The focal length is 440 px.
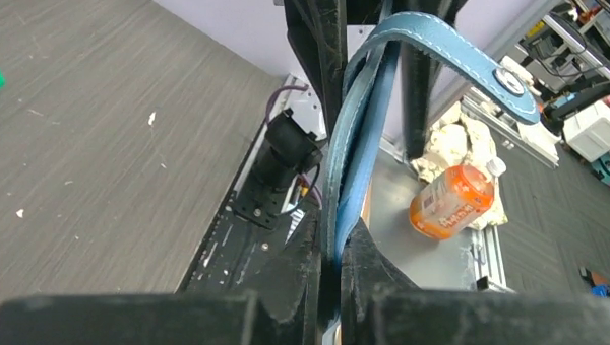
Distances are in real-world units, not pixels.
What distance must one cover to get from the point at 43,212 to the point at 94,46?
31.7 cm

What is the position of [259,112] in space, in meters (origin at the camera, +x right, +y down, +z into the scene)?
(-0.083, -0.113, 0.827)

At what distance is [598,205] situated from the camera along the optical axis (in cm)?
386.6

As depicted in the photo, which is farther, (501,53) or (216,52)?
(216,52)

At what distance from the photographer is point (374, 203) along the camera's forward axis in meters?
0.836

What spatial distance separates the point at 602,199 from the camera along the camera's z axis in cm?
403.1

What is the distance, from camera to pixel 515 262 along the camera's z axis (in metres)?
2.594

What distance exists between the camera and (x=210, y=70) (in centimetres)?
82.9

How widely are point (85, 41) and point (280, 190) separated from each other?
38.8cm

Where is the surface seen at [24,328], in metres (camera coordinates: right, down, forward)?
(-0.021, 0.012, 0.034)

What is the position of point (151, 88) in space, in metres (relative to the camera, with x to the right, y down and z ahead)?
(-0.246, -0.136, 0.725)

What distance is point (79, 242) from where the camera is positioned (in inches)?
20.46

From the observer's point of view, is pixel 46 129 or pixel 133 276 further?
pixel 46 129

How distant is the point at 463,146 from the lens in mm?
959

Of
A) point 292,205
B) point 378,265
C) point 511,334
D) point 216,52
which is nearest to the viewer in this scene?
point 511,334

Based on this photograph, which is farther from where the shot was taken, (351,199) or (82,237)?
(82,237)

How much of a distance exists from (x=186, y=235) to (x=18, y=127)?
0.245 m

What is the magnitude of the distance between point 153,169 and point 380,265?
1.914 feet

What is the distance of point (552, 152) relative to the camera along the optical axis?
137.7 cm

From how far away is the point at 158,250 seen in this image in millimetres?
563

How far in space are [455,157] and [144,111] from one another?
63.7cm

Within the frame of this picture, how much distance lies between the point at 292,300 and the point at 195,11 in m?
0.905

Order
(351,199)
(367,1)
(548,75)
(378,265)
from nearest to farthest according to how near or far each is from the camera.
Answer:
(378,265) < (351,199) < (367,1) < (548,75)
